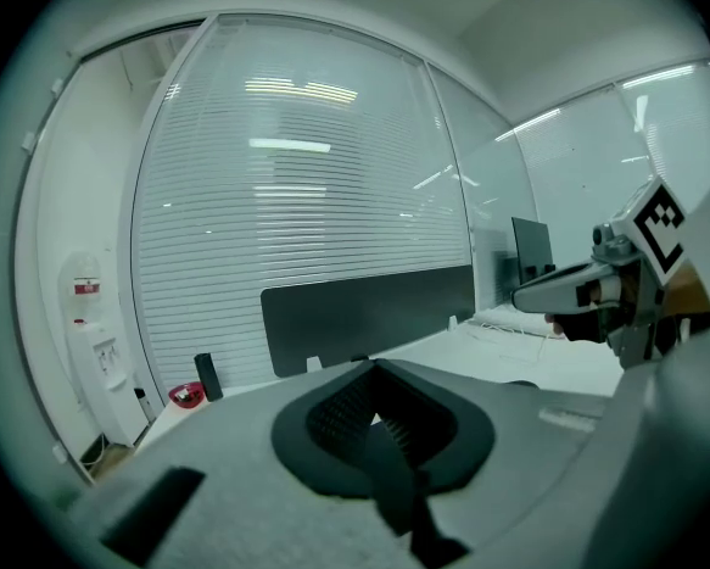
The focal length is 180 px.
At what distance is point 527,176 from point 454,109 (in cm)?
112.0

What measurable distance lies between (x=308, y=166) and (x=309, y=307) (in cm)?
40.9

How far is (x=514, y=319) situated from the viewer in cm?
53.6

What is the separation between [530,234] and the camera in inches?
29.49

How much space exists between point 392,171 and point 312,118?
33.3 centimetres

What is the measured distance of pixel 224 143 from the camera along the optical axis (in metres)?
0.385

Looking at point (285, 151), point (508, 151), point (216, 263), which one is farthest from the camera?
point (508, 151)

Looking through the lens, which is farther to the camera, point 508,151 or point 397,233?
point 508,151

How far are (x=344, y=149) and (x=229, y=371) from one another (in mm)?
744

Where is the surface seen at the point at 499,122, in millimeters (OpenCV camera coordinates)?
(1263, -1424, 981)

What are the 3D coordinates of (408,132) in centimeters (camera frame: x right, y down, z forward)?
(21.6, -63.7, 60.6)

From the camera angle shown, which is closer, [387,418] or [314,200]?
[387,418]

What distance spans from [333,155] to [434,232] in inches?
18.20

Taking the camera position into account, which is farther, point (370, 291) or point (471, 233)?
point (471, 233)

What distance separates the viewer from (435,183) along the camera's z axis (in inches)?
26.09

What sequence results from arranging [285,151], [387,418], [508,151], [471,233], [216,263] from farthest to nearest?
[508,151]
[471,233]
[285,151]
[216,263]
[387,418]

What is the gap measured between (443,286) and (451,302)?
0.079 metres

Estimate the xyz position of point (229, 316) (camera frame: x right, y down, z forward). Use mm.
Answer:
(-324, 85, 432)

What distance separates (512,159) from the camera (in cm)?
100.9

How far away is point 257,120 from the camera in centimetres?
40.8

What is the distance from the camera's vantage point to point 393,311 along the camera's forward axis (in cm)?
56.4

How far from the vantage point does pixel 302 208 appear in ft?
1.587

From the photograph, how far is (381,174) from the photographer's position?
568 mm
